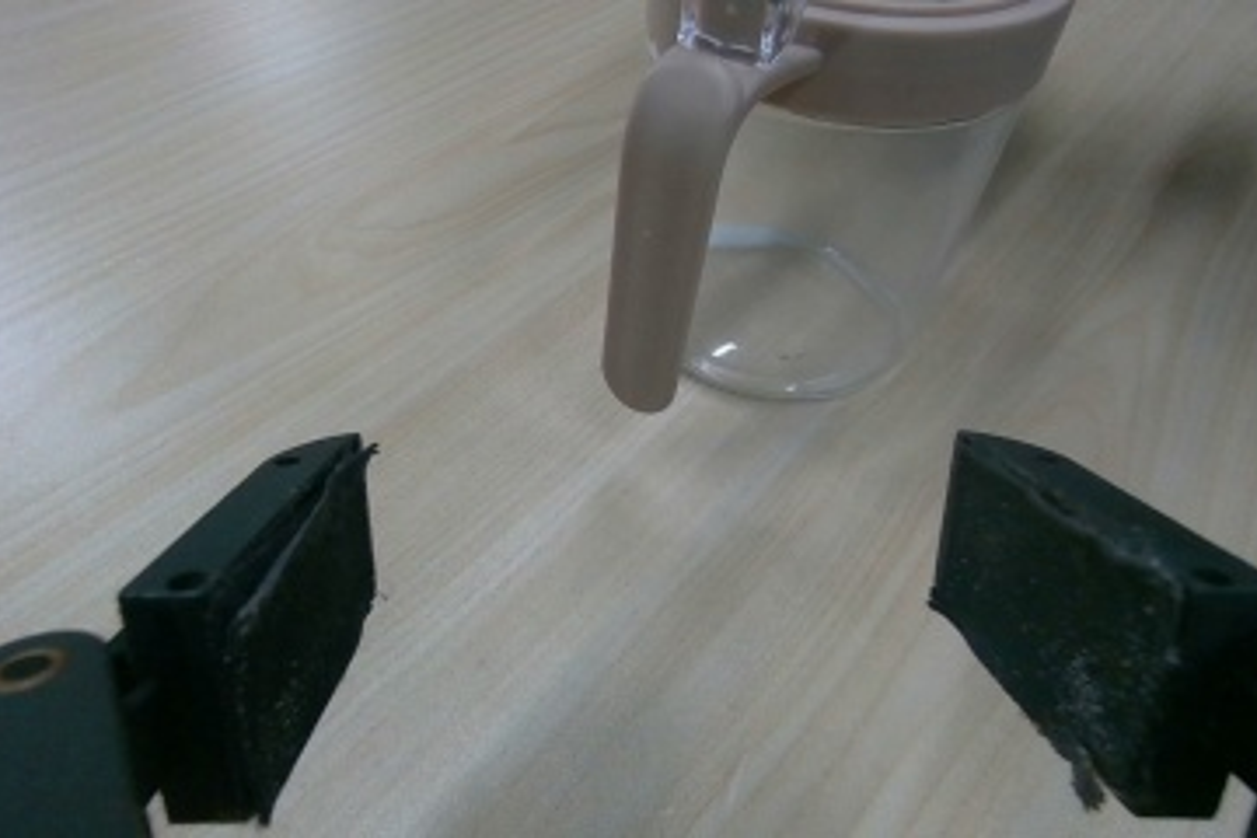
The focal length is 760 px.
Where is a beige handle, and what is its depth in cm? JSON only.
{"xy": [703, 92], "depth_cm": 11.7}
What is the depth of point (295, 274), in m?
0.220
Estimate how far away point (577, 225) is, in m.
0.240
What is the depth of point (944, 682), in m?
0.147
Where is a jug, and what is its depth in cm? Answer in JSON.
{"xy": [815, 218], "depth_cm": 15.3}
